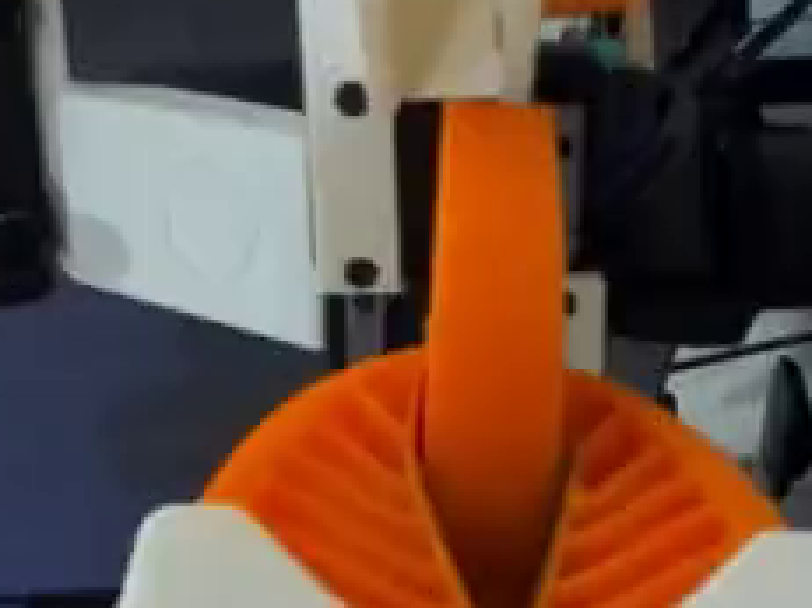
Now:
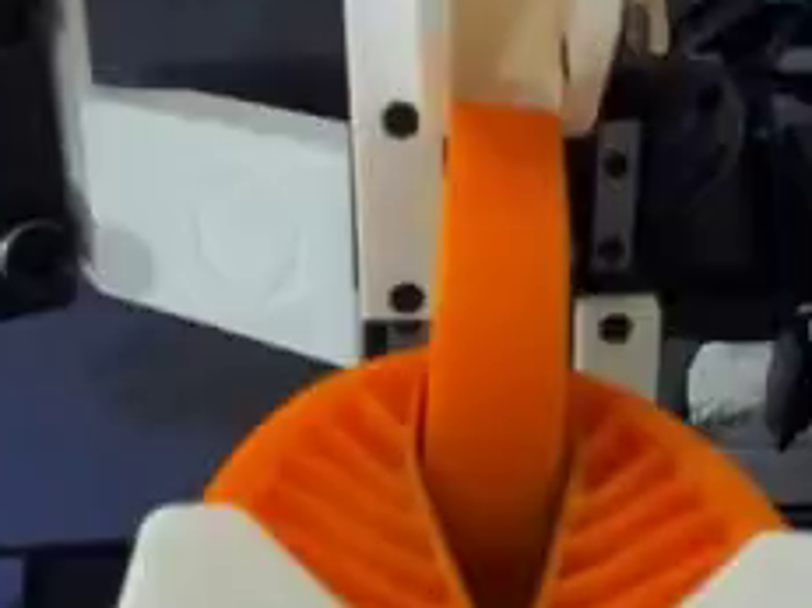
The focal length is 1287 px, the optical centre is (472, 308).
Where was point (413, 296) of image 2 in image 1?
[366, 270]
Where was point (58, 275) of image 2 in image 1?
[34, 265]
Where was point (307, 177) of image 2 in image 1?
[267, 163]
